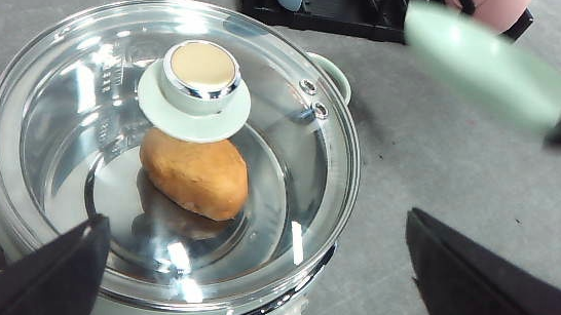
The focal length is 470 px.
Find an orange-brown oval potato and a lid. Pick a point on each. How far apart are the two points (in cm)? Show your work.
Orange-brown oval potato: pixel (202, 178), depth ~ 33.8 cm
Lid: pixel (68, 122), depth ~ 35.4 cm
Offset in the image plane ~ 11.1 cm
Depth offset = 35.4 - 33.8 = 1.6 cm
Straight-line distance = sqrt(offset in the image plane**2 + depth offset**2) = sqrt(11.1**2 + 1.6**2) = 11.2 cm
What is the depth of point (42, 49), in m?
0.322
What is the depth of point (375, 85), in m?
0.606
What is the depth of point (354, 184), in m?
0.325
